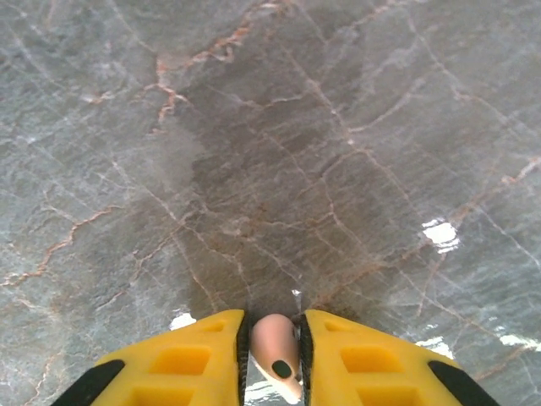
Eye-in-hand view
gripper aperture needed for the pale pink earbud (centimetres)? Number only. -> 1.2
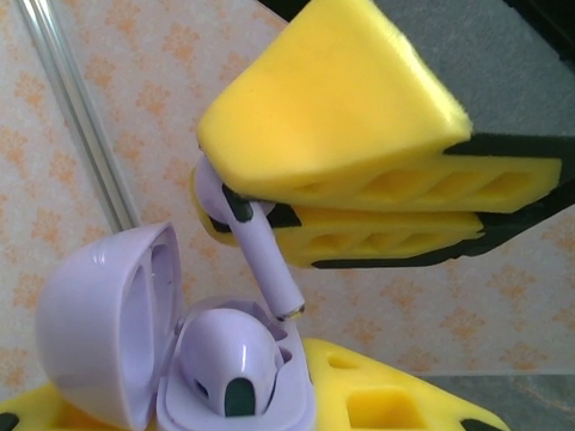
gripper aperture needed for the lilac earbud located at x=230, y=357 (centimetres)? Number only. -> 1.3
